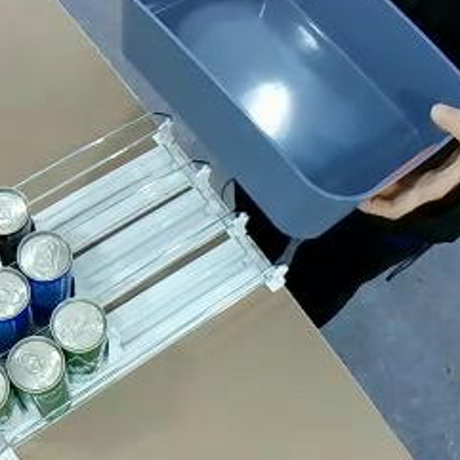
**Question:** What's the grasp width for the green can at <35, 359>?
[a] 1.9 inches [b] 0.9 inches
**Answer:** [a]

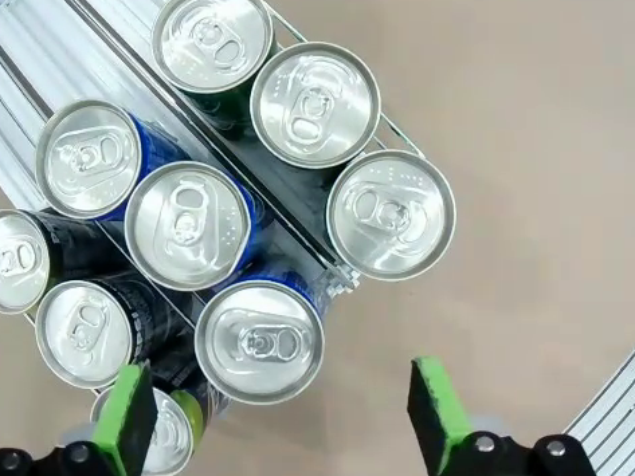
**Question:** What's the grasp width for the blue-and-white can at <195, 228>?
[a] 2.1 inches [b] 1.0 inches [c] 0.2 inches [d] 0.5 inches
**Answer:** [a]

